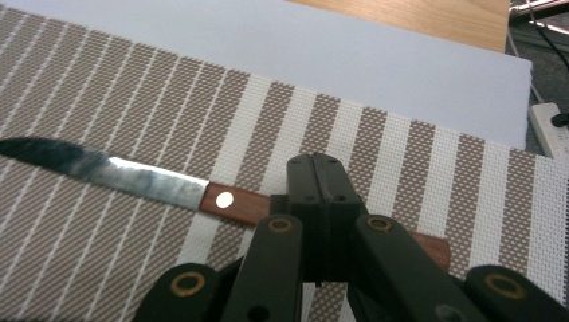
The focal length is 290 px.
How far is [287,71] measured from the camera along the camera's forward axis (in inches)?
5.63

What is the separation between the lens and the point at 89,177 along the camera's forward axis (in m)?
0.128

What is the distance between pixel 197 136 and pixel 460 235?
0.121 meters

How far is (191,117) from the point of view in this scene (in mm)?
136

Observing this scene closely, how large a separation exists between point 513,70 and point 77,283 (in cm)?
21.9

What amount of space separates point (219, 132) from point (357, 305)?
0.092 meters

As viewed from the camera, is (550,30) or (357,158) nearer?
(357,158)

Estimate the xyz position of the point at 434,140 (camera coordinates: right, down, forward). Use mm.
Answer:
(68, -9, 132)

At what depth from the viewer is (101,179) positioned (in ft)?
0.417

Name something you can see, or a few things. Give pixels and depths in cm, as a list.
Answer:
- brown-and-white striped woven placemat (101, 255): 11.9 cm
- reddish wooden handle (243, 204): 11.4 cm

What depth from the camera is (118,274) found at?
117mm

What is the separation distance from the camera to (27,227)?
12.2cm

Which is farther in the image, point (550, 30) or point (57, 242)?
point (550, 30)

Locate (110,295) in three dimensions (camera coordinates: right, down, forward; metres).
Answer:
(-0.068, 0.053, 0.114)

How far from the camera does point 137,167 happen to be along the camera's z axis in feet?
0.419

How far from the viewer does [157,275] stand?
11.6 cm

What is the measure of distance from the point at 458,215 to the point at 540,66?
1238 mm
